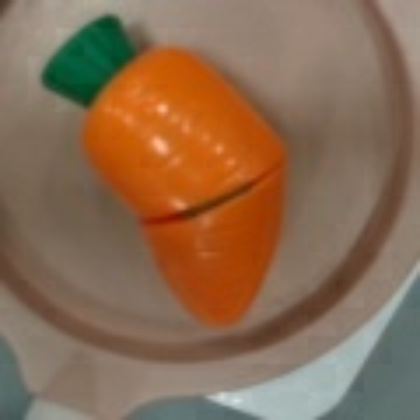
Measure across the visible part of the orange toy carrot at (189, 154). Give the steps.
Physical span ≈ 3.3 cm
Endpoints: (122, 196), (252, 115)
Apparent span = √((252 - 122)² + (196 - 115)²) = 153 px
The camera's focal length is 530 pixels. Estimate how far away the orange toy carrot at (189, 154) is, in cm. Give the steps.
Distance = focal length · physical span / apparent span = 530 · 3.3 / 153 = 11.4 cm
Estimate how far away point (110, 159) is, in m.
0.11
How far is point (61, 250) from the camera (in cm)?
14.6
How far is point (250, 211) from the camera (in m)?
0.12
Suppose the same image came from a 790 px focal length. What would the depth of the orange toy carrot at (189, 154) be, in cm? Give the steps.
Distance = focal length · physical span / apparent span = 790 · 3.3 / 153 = 17.0 cm
